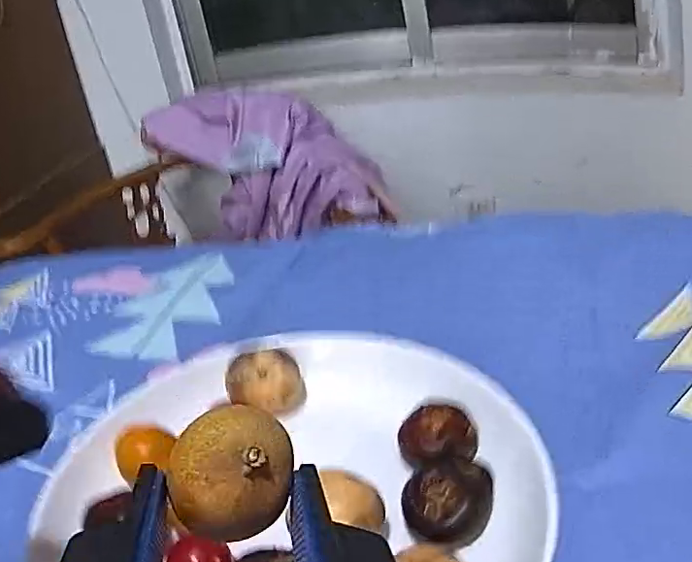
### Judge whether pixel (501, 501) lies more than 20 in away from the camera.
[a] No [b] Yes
a

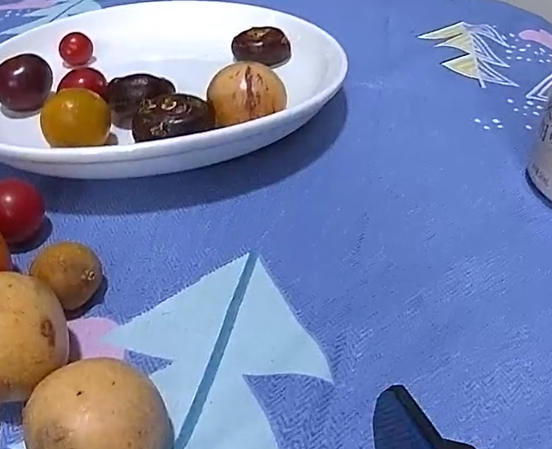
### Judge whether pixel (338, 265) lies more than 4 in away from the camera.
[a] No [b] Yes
b

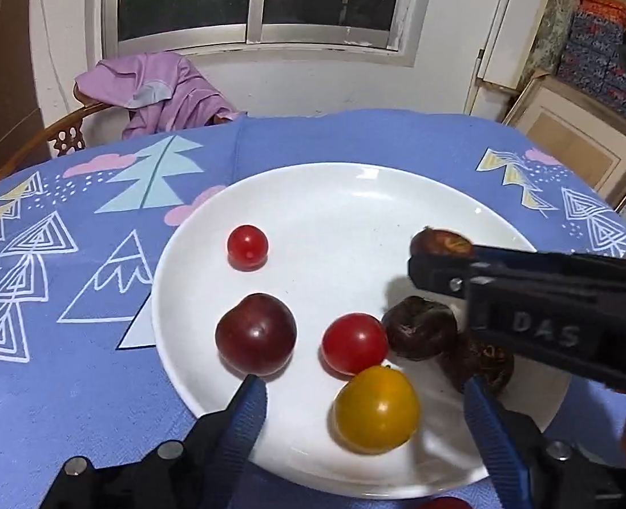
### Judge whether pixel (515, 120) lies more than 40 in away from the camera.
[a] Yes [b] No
a

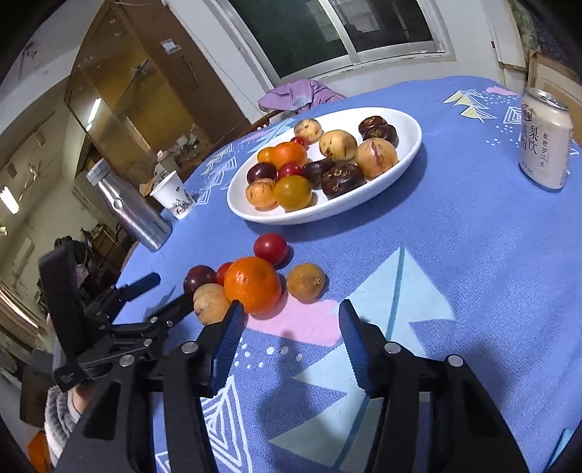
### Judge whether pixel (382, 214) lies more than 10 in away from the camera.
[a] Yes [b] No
b

